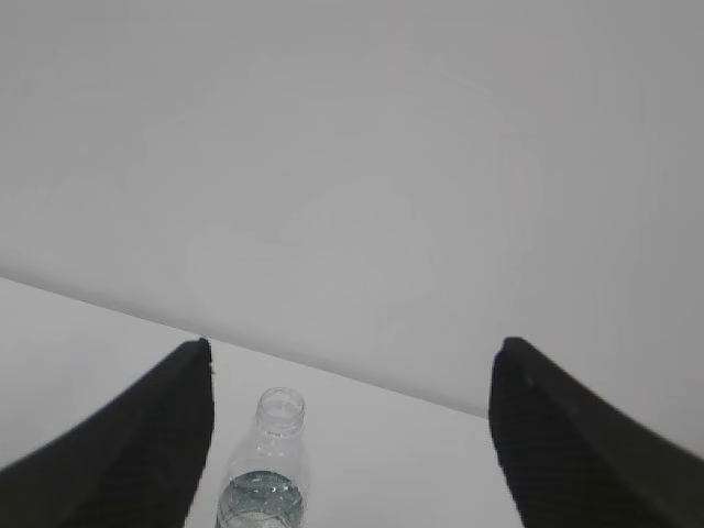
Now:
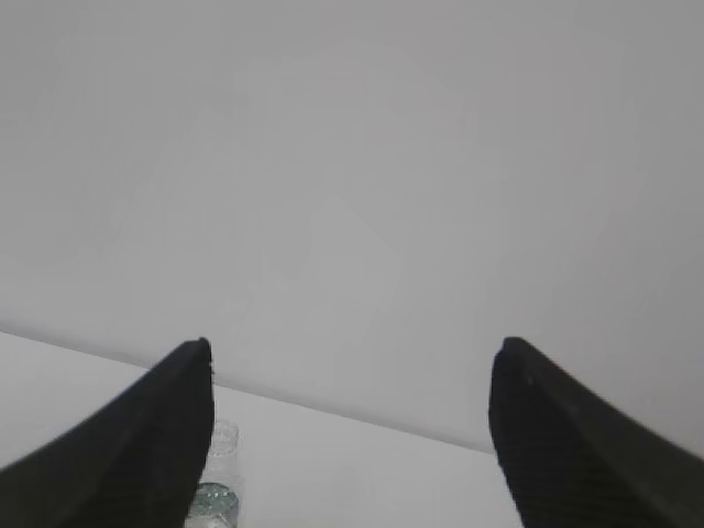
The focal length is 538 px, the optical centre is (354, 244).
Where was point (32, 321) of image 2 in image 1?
[65, 277]
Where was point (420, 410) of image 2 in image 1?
hidden
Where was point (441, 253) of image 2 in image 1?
[555, 194]
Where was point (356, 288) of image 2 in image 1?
[441, 241]
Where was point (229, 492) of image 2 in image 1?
[291, 486]
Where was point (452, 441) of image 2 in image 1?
hidden
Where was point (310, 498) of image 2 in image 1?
[384, 496]
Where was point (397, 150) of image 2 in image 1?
[506, 53]
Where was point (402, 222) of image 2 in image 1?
[505, 154]
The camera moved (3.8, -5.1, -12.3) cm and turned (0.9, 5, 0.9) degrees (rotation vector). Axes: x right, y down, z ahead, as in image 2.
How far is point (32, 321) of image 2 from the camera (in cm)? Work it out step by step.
Match in image 1: (65, 277)
Lens distortion: small
With the camera's turn undone = (65, 277) rotated by (-0.9, -5, -0.9) degrees = (2, 293)
Disparity in x = 2 - 32 = -30 px
Pixels from centre = 2 - 354 = -352 px
Depth = (focal length * move right - pixels from centre * move ahead) / disparity = (538 * 3.8 - (-352) * (-12.3)) / (-30) = (2044.4 - 4329.6) / (-30) = -2285.2 / (-30) = 76.2 cm
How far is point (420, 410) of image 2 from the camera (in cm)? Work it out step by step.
Match in image 1: hidden, so can't triangulate
Depth by eye ≈ 74.7 cm
